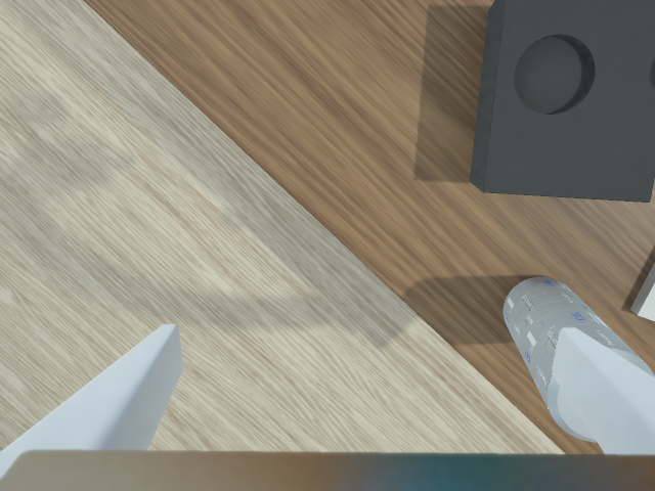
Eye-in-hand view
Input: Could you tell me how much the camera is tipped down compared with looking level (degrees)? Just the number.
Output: 74
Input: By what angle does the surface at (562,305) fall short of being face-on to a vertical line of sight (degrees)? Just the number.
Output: 90
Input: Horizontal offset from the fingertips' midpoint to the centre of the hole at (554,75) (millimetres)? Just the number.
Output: 118
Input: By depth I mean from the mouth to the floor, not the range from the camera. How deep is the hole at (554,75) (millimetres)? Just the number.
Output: 8
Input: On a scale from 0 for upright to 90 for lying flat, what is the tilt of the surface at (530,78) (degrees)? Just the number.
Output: 90
